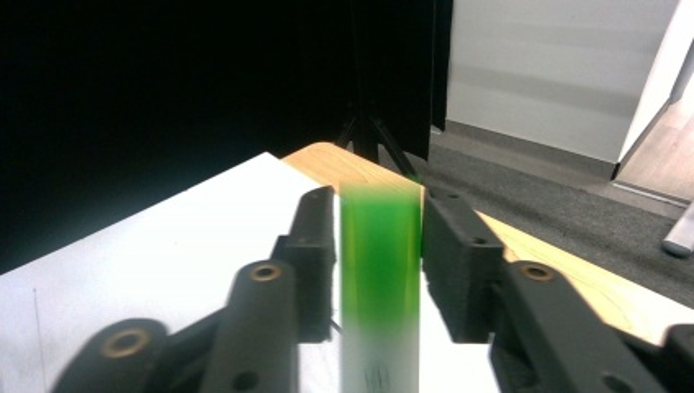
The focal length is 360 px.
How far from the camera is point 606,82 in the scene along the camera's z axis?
128.0cm

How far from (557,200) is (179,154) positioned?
4.327 feet

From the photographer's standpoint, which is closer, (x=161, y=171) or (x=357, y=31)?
(x=161, y=171)

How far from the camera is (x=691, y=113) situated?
1765 mm

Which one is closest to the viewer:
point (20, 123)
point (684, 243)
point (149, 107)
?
point (20, 123)

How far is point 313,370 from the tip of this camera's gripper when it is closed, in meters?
0.18

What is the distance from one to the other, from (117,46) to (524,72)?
4.735ft

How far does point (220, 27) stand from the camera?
2.805 feet

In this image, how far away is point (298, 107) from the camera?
1.13m

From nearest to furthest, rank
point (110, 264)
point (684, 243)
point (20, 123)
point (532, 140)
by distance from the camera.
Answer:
1. point (110, 264)
2. point (20, 123)
3. point (684, 243)
4. point (532, 140)

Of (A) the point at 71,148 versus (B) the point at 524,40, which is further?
(B) the point at 524,40

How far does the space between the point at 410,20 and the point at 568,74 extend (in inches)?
27.71

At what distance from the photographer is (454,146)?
5.769ft

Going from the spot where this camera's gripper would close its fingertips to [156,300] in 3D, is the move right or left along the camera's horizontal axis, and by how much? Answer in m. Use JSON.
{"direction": "left", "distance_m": 0.179}

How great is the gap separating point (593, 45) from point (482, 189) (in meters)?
0.64

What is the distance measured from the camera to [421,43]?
3.667 feet

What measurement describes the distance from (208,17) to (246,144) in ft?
1.11

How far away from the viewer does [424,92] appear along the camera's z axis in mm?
1193

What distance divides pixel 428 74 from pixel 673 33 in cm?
85.3

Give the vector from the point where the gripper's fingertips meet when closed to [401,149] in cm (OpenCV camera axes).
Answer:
(21.0, -18.9, 129.6)

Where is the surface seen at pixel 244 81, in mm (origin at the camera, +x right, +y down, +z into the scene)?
(-274, -310, 956)

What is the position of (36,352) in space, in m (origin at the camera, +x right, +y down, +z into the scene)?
(-0.250, 0.127, 0.286)

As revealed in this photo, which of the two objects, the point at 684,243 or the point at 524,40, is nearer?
the point at 684,243

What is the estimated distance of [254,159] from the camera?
0.51 metres

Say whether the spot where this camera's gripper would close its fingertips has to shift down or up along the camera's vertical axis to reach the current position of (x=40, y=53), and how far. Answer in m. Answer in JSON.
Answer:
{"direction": "up", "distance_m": 0.263}

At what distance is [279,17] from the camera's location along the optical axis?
0.96m

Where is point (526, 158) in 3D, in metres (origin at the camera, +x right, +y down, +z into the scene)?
(0.820, -0.174, 1.618)
